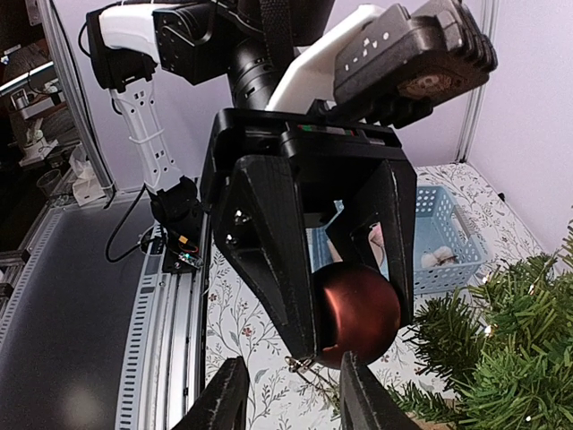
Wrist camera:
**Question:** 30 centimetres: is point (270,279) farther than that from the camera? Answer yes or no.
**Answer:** no

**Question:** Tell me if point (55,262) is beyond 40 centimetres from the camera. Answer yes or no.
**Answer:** yes

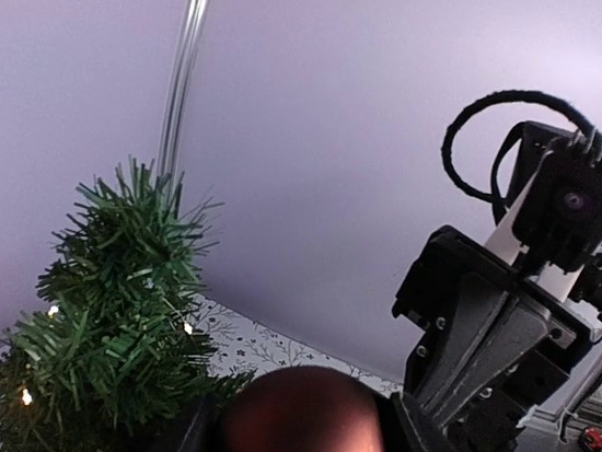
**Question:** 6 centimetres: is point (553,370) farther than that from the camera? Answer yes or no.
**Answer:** yes

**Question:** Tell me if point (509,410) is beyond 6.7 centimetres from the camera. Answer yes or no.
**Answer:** yes

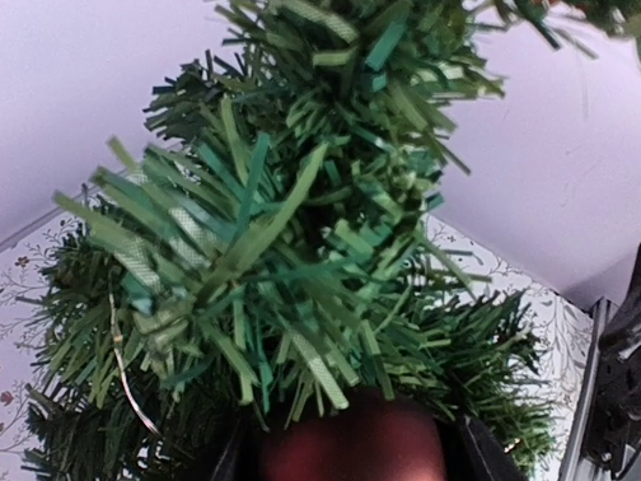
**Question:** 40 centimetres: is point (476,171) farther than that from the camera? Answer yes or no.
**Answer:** yes

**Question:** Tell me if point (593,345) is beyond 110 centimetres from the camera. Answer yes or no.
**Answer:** no

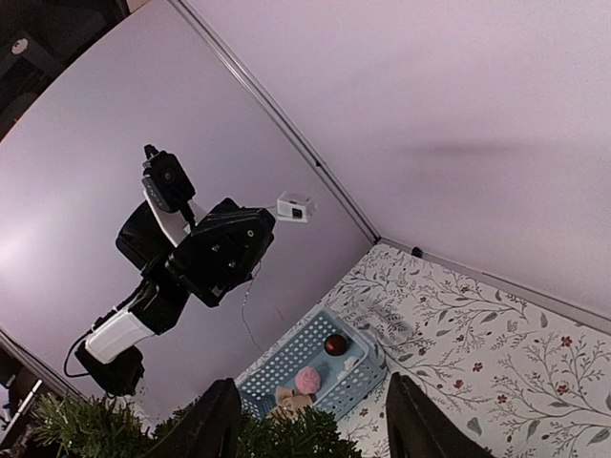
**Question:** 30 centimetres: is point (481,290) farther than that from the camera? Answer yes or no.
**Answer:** yes

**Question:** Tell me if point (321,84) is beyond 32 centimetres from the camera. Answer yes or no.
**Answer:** yes

